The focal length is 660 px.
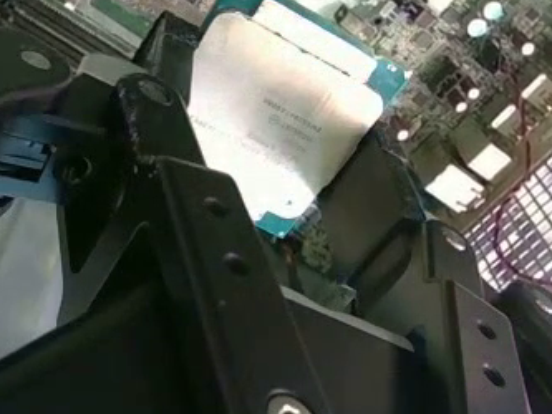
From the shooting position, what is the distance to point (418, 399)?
0.091 m

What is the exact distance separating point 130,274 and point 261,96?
6.3cm

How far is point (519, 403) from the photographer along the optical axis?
3.55 inches

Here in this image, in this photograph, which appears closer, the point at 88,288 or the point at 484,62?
the point at 88,288

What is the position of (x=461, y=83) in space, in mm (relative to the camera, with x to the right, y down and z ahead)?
(83, -56, 296)

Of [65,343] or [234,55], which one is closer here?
[65,343]

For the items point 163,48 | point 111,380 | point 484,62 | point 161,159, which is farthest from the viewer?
point 484,62

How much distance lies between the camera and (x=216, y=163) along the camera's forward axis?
15.2 cm

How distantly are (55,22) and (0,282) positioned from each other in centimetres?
11.7

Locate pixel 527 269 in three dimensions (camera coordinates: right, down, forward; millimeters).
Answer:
(97, 23, 265)

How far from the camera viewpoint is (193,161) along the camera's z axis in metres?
0.099

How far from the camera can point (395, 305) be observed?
0.118 meters

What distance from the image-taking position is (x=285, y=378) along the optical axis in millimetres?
71

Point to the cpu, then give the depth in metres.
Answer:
[292,110], 0.145 metres

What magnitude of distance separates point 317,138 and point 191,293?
0.080m

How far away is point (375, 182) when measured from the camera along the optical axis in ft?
0.472

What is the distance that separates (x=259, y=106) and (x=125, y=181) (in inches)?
2.09

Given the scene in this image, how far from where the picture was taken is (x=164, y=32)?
13.7 centimetres
